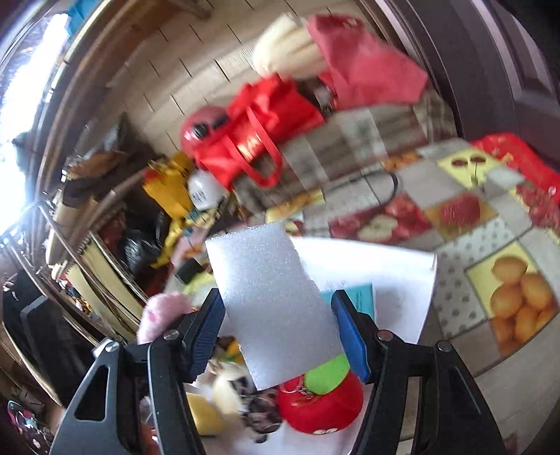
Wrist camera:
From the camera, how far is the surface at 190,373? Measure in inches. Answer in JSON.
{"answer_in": 2.4}
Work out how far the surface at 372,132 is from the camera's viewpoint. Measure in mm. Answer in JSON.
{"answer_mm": 478}
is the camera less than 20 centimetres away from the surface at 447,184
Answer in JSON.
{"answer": false}
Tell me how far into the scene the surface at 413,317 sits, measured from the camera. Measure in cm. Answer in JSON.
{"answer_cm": 17.4}
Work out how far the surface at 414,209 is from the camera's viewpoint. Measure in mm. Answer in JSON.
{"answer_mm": 288}
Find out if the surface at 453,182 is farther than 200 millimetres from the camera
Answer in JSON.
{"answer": true}
